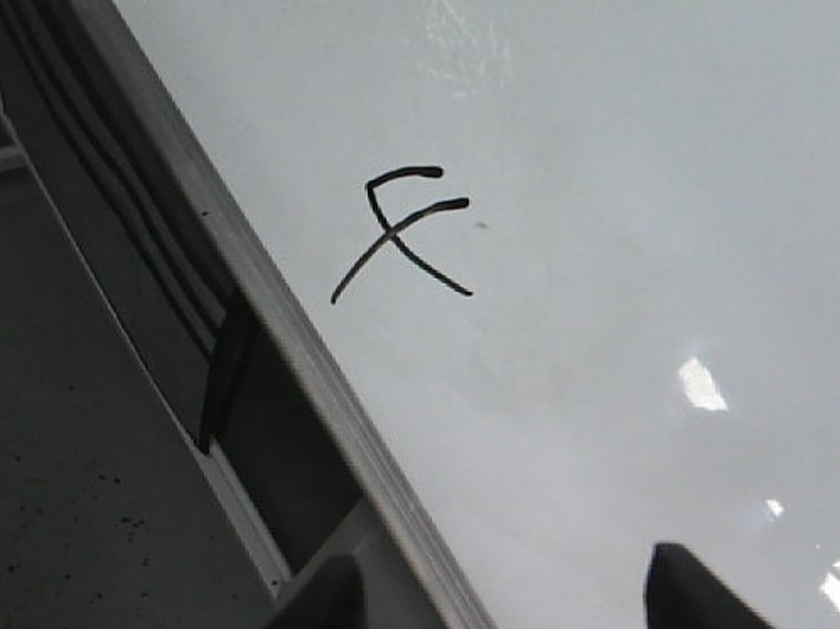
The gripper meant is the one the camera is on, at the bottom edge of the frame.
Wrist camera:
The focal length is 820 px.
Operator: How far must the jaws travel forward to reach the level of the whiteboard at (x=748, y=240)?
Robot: Approximately 20.6cm.
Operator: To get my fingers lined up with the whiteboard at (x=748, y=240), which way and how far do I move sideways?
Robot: It comes to 8.9cm right.
